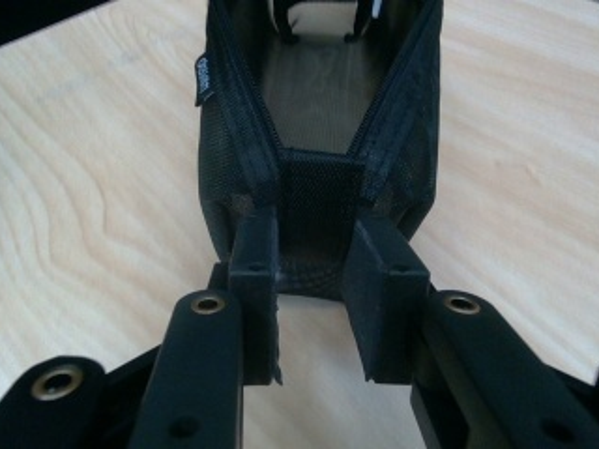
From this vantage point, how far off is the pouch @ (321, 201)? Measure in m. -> 0.095 meters from the camera.
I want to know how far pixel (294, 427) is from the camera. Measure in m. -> That's 0.135 meters.
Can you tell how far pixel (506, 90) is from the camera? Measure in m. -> It's 0.243 meters away.
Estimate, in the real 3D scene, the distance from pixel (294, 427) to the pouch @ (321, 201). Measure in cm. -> About 8.3 centimeters apart.
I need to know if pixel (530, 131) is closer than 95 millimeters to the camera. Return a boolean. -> False
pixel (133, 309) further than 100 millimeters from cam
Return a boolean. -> True
